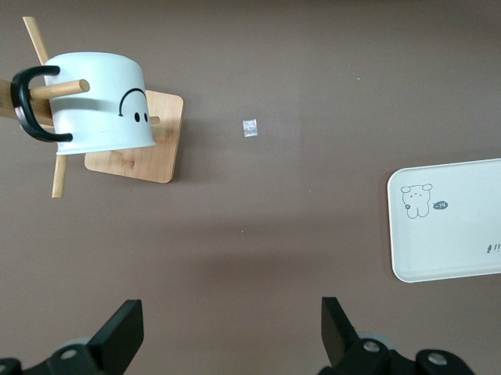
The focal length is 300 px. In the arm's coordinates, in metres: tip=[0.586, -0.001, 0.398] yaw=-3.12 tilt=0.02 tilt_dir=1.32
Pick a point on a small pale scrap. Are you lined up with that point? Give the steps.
Small pale scrap: pixel (249, 124)
Where the gripper would land: (248, 201)
Offset right in the picture ≈ 0.003 m
Offset up in the picture ≈ 0.142 m
Picture right, in the arm's axes = (cos(yaw), sin(yaw)) = (cos(-3.12), sin(-3.12)) = (-1.000, -0.022)
Picture up, in the arm's axes = (-sin(yaw), cos(yaw)) = (0.022, -1.000)
Move = offset right × picture right + offset up × picture up = 0.003 × (-1.000, -0.022) + 0.142 × (0.022, -1.000) = (0.000, -0.142) m
New position = tip + move = (0.586, -0.001) + (0.000, -0.142) = (0.586, -0.143) m
Length of the move = √(0.000² + (-0.142)²) = 0.142 m
Lined up (within 0.02 m)? 0.142 ≥ 0.02, so no
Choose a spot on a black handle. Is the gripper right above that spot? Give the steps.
Black handle: pixel (19, 86)
Where the gripper would land: (248, 201)
Offset right in the picture ≈ -0.172 m
Offset up in the picture ≈ 0.139 m
Picture right, in the arm's axes = (cos(yaw), sin(yaw)) = (cos(-3.12), sin(-3.12)) = (-1.000, -0.022)
Picture up, in the arm's axes = (-sin(yaw), cos(yaw)) = (0.022, -1.000)
Move = offset right × picture right + offset up × picture up = -0.172 × (-1.000, -0.022) + 0.139 × (0.022, -1.000) = (0.175, -0.135) m
New position = tip + move = (0.586, -0.001) + (0.175, -0.135) = (0.761, -0.136) m
Length of the move = √(0.175² + (-0.135)²) = 0.221 m
Lined up (within 0.02 m)? 0.221 ≥ 0.02, so no
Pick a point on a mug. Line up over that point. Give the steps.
Mug: pixel (106, 117)
Where the gripper would land: (248, 201)
Offset right in the picture ≈ -0.121 m
Offset up in the picture ≈ 0.119 m
Picture right, in the arm's axes = (cos(yaw), sin(yaw)) = (cos(-3.12), sin(-3.12)) = (-1.000, -0.022)
Picture up, in the arm's axes = (-sin(yaw), cos(yaw)) = (0.022, -1.000)
Move = offset right × picture right + offset up × picture up = -0.121 × (-1.000, -0.022) + 0.119 × (0.022, -1.000) = (0.124, -0.116) m
New position = tip + move = (0.586, -0.001) + (0.124, -0.116) = (0.710, -0.117) m
Length of the move = √(0.124² + (-0.116)²) = 0.170 m
Lined up before moving (within 0.02 m)? 0.170 ≥ 0.02, so no
